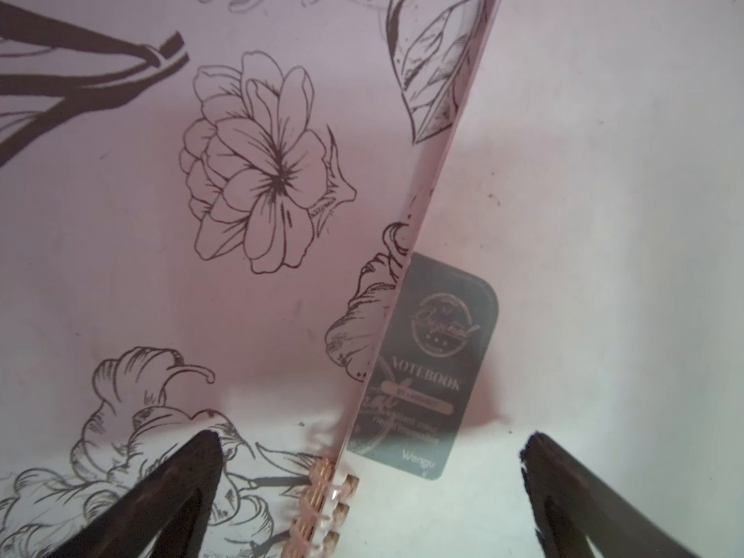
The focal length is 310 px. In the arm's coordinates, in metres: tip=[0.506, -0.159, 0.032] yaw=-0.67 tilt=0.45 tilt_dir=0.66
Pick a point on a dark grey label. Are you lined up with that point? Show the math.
Dark grey label: pixel (421, 380)
Going straight down, the gripper lands at: (372, 437)
Gap right in the image ≈ 0.017 m
Gap up in the image ≈ 0.017 m
Image right, in the arm's axes = (cos(yaw), sin(yaw)) = (cos(-0.67), sin(-0.67)) = (0.784, -0.621)
Image up, in the arm's axes = (-sin(yaw), cos(yaw)) = (0.621, 0.784)
Move = gap right * image right + gap up * image up = 0.017 * (0.784, -0.621) + 0.017 * (0.621, 0.784) = (0.024, 0.003) m
Target = tip + move = (0.506, -0.159) + (0.024, 0.003) = (0.530, -0.156) m
Distance to move = sqrt(0.024^2 + 0.003^2) = 0.024 m
Lined up (within 0.02 m)? 0.024 >= 0.02, so no
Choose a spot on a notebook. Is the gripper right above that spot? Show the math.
Notebook: pixel (192, 157)
Going straight down, the gripper lands at: (372, 437)
Gap right in the image ≈ -0.055 m
Gap up in the image ≈ 0.084 m
Image right, in the arm's axes = (cos(yaw), sin(yaw)) = (cos(-0.67), sin(-0.67)) = (0.784, -0.621)
Image up, in the arm's axes = (-sin(yaw), cos(yaw)) = (0.621, 0.784)
Move = gap right * image right + gap up * image up = -0.055 * (0.784, -0.621) + 0.084 * (0.621, 0.784) = (0.009, 0.100) m
Target = tip + move = (0.506, -0.159) + (0.009, 0.100) = (0.515, -0.059) m
Distance to move = sqrt(0.009^2 + 0.100^2) = 0.100 m
Lined up (within 0.02 m)? 0.100 >= 0.02, so no
